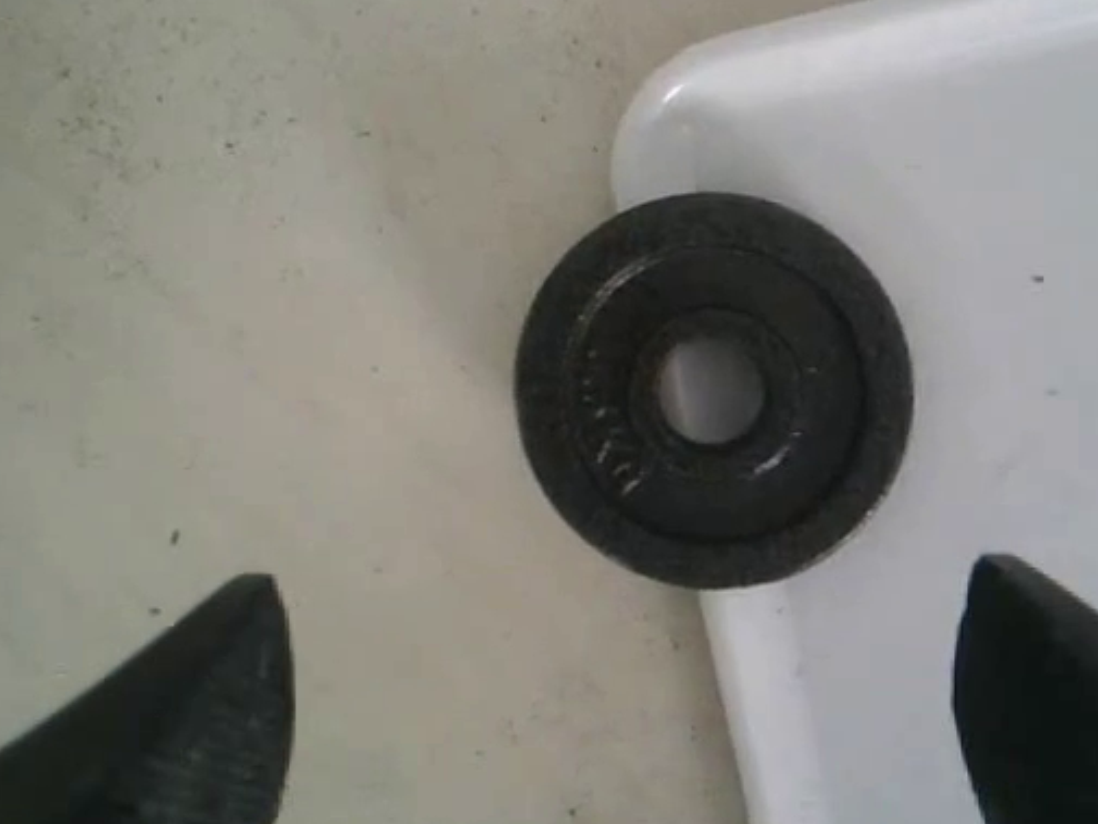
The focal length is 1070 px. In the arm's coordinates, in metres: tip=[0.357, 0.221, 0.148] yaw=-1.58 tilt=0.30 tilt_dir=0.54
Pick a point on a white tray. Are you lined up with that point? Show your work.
White tray: pixel (1064, 148)
Going straight down, the gripper lands at: (698, 437)
Gap right in the image ≈ 0.080 m
Gap up in the image ≈ 0.068 m
Image right, in the arm's axes = (cos(yaw), sin(yaw)) = (cos(-1.58), sin(-1.58)) = (-0.009, -1.000)
Image up, in the arm's axes = (-sin(yaw), cos(yaw)) = (1.000, -0.009)
Move = gap right × image right + gap up × image up = 0.080 × (-0.009, -1.000) + 0.068 × (1.000, -0.009) = (0.067, -0.081) m
Goal = tip + move = (0.357, 0.221) + (0.067, -0.081) = (0.424, 0.140) m
Distance to move = √(0.067² + (-0.081)²) = 0.105 m
Lined up (within 0.02 m)? 0.105 ≥ 0.02, so no
